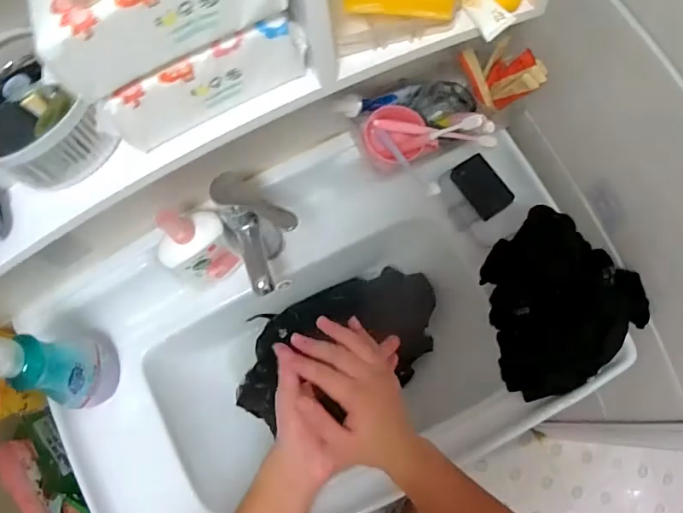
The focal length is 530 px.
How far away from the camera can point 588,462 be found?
4.399ft

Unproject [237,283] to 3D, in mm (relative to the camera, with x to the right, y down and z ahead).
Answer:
(-150, 38, 749)

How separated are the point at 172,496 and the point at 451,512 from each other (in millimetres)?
429

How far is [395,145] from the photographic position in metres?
0.689

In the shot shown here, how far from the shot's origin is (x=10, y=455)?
2.783 ft

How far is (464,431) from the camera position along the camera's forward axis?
68.2 cm

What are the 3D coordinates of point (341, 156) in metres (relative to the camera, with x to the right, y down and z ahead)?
(0.000, -0.144, 0.747)

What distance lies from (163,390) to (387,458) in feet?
1.354

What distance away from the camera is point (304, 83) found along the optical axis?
16.92 inches

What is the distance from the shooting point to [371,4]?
411 mm

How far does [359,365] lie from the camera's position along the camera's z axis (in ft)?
1.667

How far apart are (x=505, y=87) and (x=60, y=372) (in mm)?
679

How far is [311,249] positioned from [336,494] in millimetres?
359

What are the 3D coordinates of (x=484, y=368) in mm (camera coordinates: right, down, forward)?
(196, 151, 692)

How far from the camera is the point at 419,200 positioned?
31.71 inches

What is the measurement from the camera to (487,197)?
0.740m
